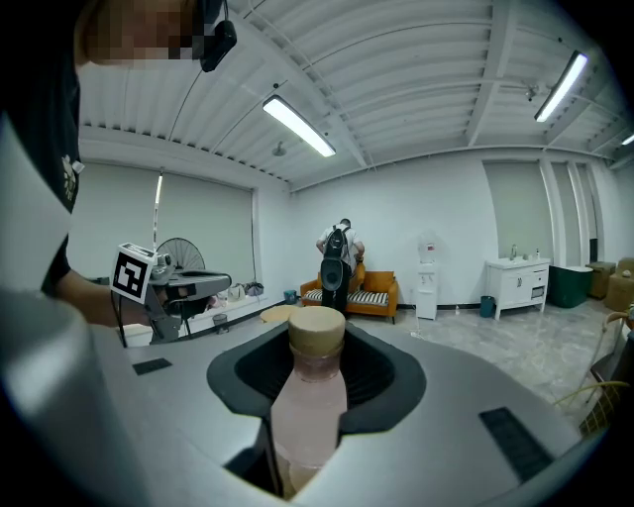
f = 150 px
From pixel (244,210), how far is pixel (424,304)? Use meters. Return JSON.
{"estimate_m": 3.67}
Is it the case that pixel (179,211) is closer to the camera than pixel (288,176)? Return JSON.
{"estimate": true}
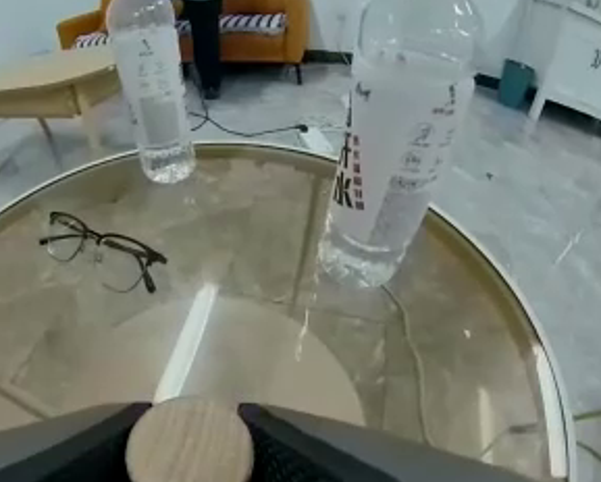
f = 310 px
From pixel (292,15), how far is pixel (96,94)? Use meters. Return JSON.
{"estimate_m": 1.33}
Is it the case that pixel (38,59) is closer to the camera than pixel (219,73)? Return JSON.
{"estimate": true}
